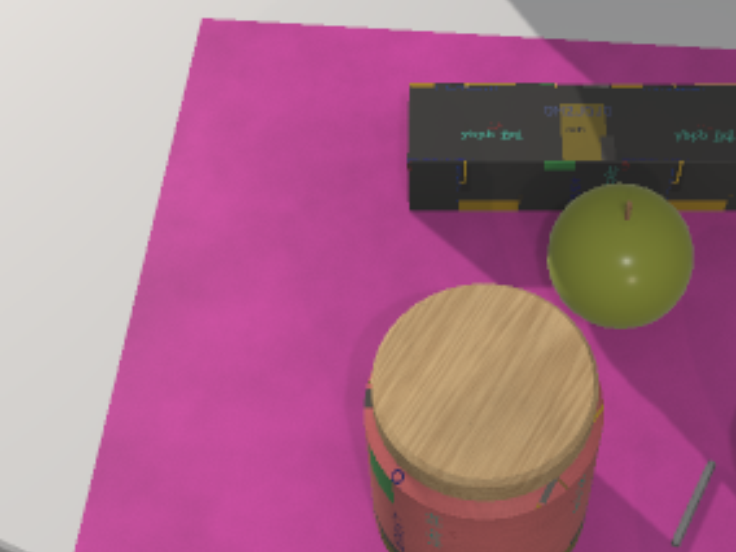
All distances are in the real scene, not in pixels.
range point (x=480, y=128) to point (x=574, y=136) = 1.6 in
spatial distance point (x=325, y=428) to point (x=566, y=527) = 4.7 in
point (x=566, y=527) depth (from camera) = 19.8 in
point (x=480, y=128) depth estimate = 24.0 in
lens-to-point (x=625, y=351) distance = 23.3 in
straight-line distance point (x=625, y=351) to point (x=594, y=377) = 4.9 in
point (x=524, y=343) camera distance = 18.8 in
depth margin point (x=325, y=428) over point (x=594, y=377) = 4.3 in
